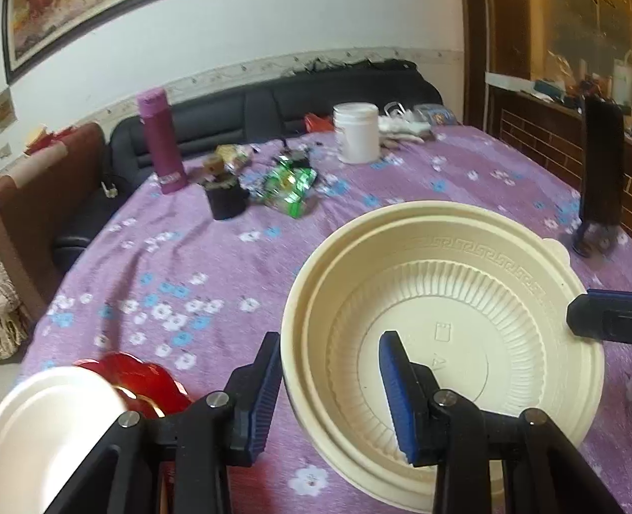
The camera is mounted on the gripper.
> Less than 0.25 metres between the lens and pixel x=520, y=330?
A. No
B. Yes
B. Yes
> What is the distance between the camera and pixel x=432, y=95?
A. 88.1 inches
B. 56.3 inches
B. 56.3 inches
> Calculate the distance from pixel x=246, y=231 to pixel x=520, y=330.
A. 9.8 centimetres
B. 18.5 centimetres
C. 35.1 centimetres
C. 35.1 centimetres
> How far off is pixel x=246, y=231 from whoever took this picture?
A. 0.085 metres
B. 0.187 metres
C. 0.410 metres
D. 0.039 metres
C. 0.410 metres
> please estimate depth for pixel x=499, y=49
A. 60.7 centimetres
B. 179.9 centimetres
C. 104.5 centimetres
C. 104.5 centimetres
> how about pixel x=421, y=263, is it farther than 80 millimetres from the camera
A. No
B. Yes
B. Yes
